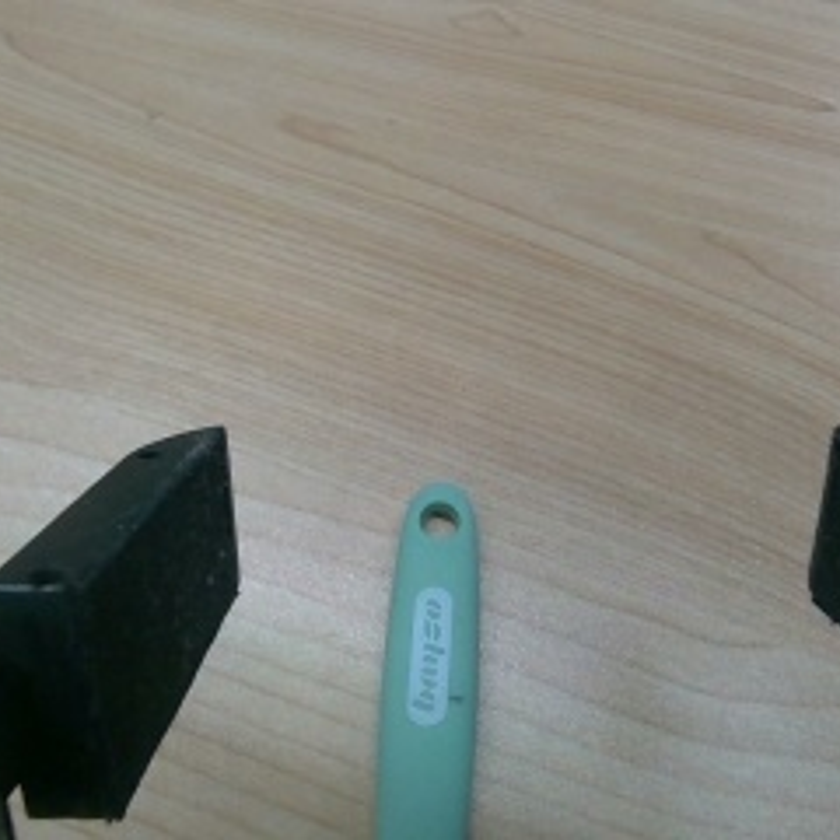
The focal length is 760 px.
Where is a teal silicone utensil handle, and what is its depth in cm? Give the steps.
Pixel: (428, 691)
Opposite edges: (387, 659), (478, 664)
Apparent span = √((478 - 387)² + (664 - 659)²) = 91 px
Real span ≈ 1.7 cm
Depth = focal length · real span / apparent span = 760 · 1.7 / 91 = 14.2 cm
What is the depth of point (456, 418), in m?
0.17
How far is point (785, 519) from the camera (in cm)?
16.0
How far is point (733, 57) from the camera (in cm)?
22.0
